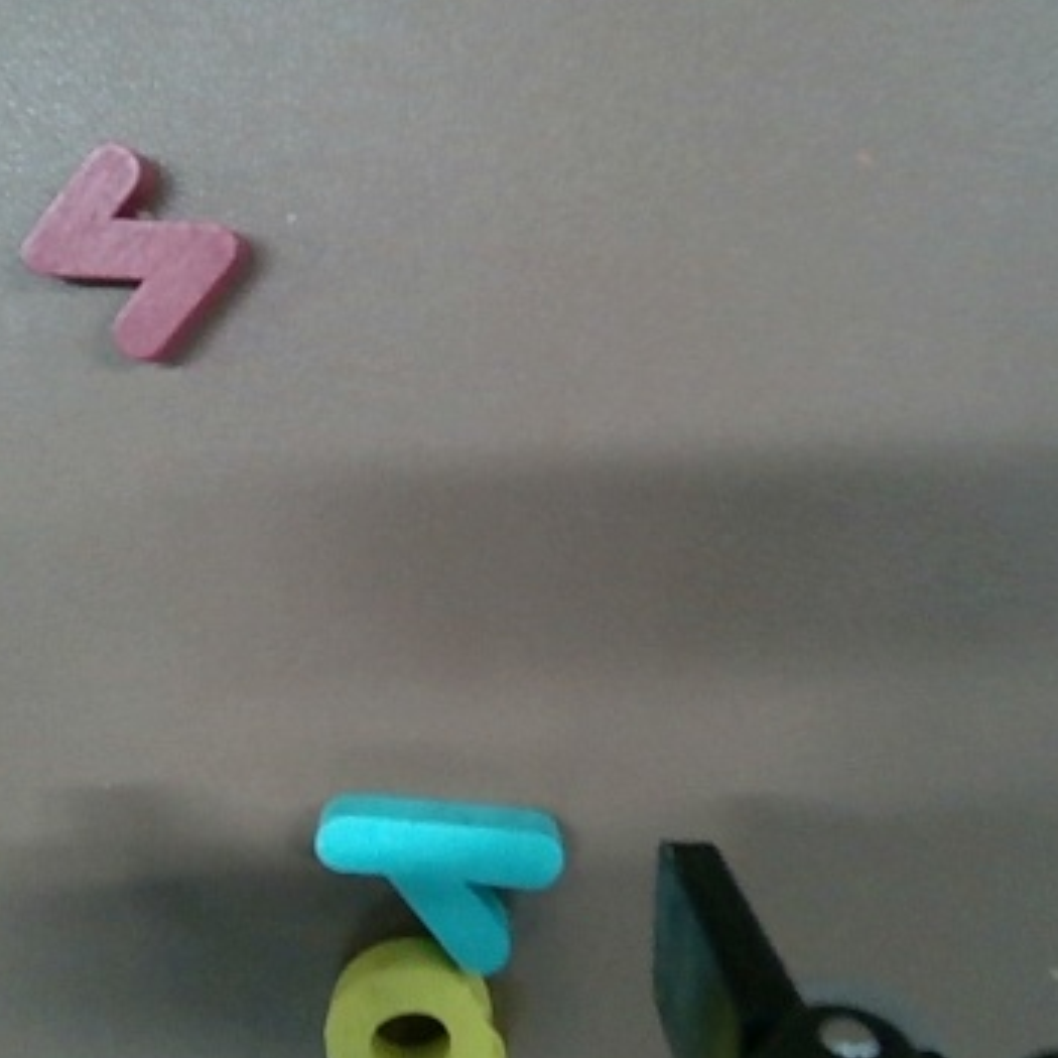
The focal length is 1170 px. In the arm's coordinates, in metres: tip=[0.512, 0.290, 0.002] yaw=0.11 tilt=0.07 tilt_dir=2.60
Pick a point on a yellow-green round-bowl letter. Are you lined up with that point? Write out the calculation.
Yellow-green round-bowl letter: at (418, 1038)
Going straight down, the gripper lands at: (329, 858)
Error right in the image ≈ 0.012 m
Error up in the image ≈ -0.031 m
Image right, in the arm's axes = (cos(yaw), sin(yaw)) = (cos(0.11), sin(0.11)) = (0.994, 0.110)
Image up, in the arm's axes = (-sin(yaw), cos(yaw)) = (-0.110, 0.994)
Move = error right × image right + error up × image up = 0.012 × (0.994, 0.110) + (-0.031) × (-0.110, 0.994) = (0.015, -0.029) m
New position = tip + move = (0.512, 0.290) + (0.015, -0.029) = (0.527, 0.261) m
Distance to move = √(0.015² + (-0.029)²) = 0.033 m
Lined up (within 0.02 m)? 0.033 ≥ 0.02, so no
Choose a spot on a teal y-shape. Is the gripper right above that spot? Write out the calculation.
Teal y-shape: at (442, 850)
Going straight down, the gripper lands at: (329, 858)
Error right in the image ≈ 0.016 m
Error up in the image ≈ 0.000 m
Image right, in the arm's axes = (cos(yaw), sin(yaw)) = (cos(0.11), sin(0.11)) = (0.994, 0.110)
Image up, in the arm's axes = (-sin(yaw), cos(yaw)) = (-0.110, 0.994)
Move = error right × image right + error up × image up = 0.016 × (0.994, 0.110) + 0.000 × (-0.110, 0.994) = (0.016, 0.002) m
New position = tip + move = (0.512, 0.290) + (0.016, 0.002) = (0.528, 0.292) m
Distance to move = √(0.016² + 0.002²) = 0.016 m
Lined up (within 0.02 m)? 0.016 < 0.02, so yes
